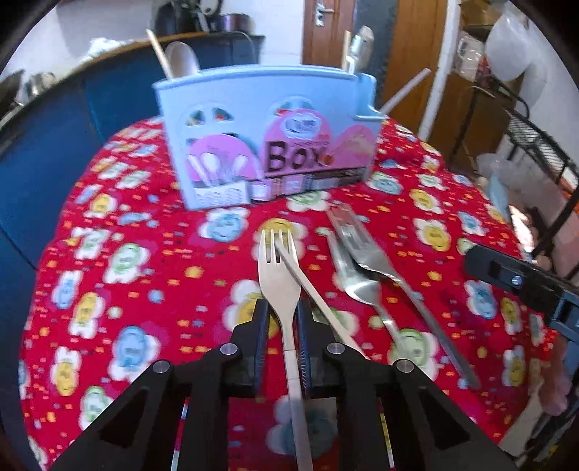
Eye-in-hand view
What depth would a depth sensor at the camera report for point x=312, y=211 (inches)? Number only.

7.0

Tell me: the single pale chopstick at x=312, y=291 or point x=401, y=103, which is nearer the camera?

single pale chopstick at x=312, y=291

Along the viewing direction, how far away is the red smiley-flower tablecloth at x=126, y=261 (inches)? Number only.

5.6

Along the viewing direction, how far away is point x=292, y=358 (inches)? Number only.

4.0

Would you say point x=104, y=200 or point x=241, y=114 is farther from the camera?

point x=104, y=200

